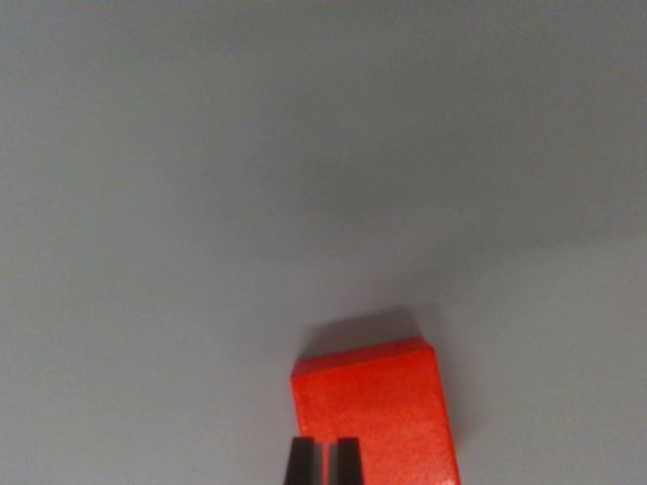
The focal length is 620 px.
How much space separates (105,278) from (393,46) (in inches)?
4.77

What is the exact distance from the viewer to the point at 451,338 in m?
0.21

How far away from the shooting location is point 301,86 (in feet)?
0.67

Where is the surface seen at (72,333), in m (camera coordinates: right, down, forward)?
(-0.084, 0.028, 0.204)

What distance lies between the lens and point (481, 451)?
20.7cm

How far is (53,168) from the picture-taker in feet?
0.67

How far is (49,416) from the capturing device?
0.20m

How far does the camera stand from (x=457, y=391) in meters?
0.21

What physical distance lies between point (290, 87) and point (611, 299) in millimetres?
127

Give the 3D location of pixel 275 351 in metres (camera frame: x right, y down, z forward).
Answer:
(-0.017, 0.034, 0.205)

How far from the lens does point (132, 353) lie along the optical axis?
0.20 metres

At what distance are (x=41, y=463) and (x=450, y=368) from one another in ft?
0.45

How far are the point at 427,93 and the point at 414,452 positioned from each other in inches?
4.49

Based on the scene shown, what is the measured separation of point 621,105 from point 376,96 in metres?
0.08

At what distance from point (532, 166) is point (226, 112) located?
0.335 ft

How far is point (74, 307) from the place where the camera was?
0.668 feet

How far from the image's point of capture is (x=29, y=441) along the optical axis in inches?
8.03

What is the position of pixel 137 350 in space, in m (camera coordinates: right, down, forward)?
(-0.063, 0.033, 0.204)
